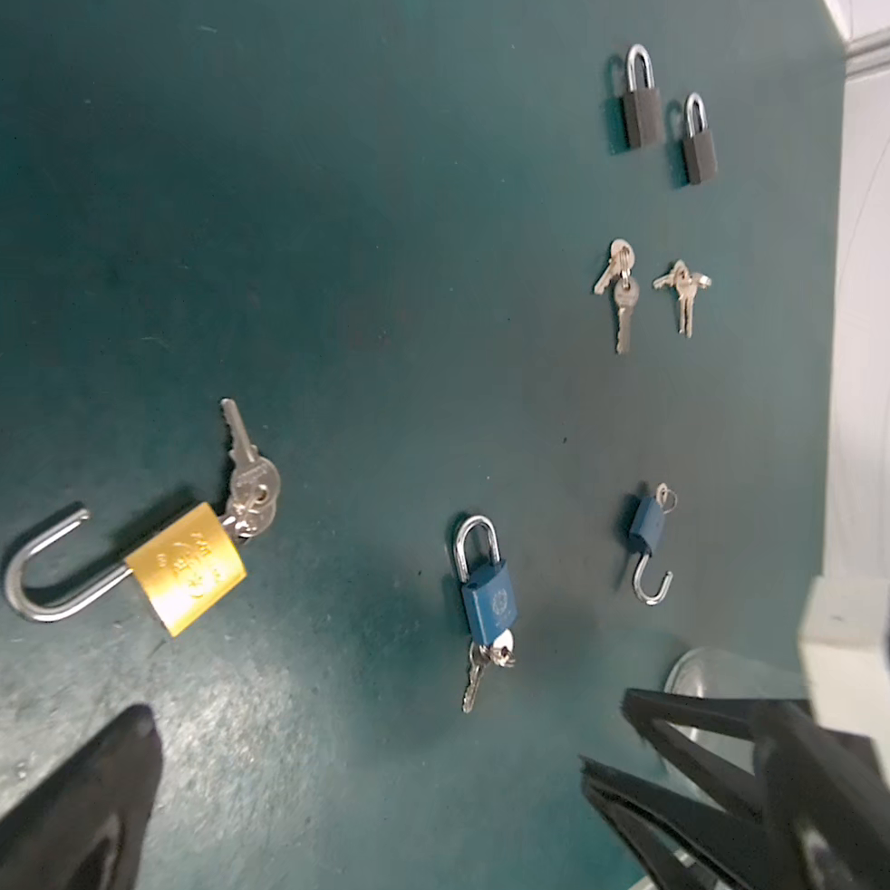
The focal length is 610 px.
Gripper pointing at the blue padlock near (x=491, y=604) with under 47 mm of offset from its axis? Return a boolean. false
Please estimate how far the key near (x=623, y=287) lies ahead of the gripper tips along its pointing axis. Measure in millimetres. 268 mm
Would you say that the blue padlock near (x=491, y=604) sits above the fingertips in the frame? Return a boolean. true
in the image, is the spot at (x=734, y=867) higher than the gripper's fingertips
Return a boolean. false
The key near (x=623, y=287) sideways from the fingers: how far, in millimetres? right: 100 mm
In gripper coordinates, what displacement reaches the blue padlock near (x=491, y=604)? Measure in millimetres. right: 18 mm / down: 99 mm / forward: 129 mm
